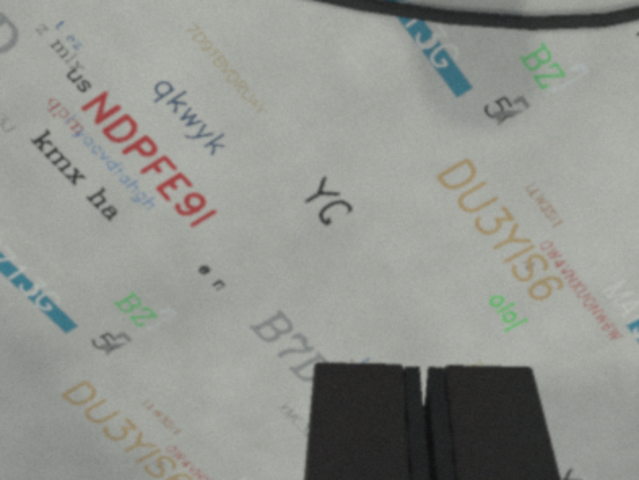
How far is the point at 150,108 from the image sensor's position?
390 millimetres

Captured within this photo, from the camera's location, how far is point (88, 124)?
15.47 inches

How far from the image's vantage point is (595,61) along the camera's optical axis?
381mm

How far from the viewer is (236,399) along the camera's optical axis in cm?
45.6

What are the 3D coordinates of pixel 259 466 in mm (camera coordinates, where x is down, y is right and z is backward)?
(81, -22, -475)

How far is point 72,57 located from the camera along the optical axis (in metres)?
0.380

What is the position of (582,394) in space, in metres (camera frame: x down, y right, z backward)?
(0.053, 0.091, -0.455)

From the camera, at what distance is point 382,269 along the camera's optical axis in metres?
0.424

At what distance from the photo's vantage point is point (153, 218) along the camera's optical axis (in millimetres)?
413

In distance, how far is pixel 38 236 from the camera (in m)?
0.416

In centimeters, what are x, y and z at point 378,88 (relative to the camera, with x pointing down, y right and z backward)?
(-4.4, 1.7, -38.6)

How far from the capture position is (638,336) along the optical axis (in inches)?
17.33
